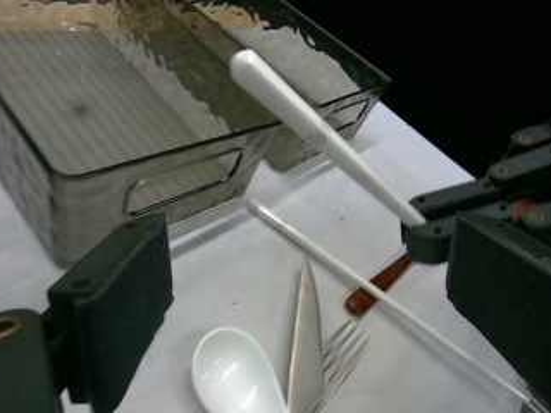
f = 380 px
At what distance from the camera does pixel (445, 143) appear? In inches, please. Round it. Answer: 42 inches
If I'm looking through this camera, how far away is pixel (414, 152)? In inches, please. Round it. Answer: 19 inches
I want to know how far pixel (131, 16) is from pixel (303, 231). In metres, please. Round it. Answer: 0.25 metres
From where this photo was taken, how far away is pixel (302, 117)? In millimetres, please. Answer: 107 millimetres
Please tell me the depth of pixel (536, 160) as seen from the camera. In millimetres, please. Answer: 155 millimetres
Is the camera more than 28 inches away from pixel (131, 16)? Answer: no
